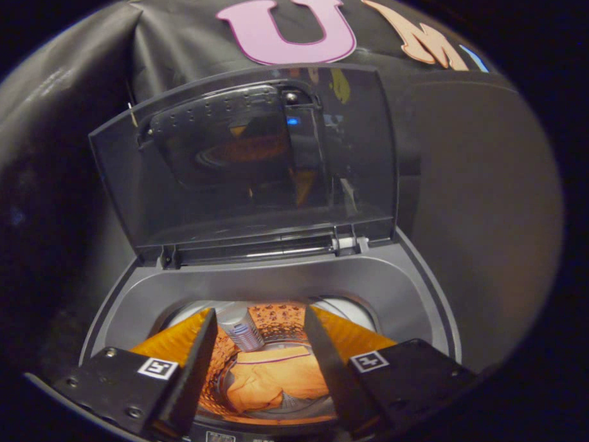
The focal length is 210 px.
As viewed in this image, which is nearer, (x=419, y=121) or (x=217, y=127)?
(x=217, y=127)

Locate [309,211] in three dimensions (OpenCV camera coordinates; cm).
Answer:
(1.7, -1.2, 23.8)

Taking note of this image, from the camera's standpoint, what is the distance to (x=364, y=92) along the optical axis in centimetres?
16.9

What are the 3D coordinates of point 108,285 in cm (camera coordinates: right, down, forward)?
(-32.6, 13.2, 24.8)

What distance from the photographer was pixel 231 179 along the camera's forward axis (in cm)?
21.5

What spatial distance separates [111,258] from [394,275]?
1.434 feet

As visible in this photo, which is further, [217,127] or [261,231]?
[261,231]

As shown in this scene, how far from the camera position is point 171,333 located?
86 millimetres

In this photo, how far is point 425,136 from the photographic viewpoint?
1.322ft

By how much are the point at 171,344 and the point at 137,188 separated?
226 mm

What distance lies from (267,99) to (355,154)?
0.357 feet

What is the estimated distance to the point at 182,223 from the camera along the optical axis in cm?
23.9

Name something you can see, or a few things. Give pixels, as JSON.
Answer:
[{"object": "washing machine", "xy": [269, 287]}]

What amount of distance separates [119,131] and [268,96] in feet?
0.601

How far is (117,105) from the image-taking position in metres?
0.255

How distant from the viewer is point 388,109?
177mm

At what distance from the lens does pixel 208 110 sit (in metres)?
0.170
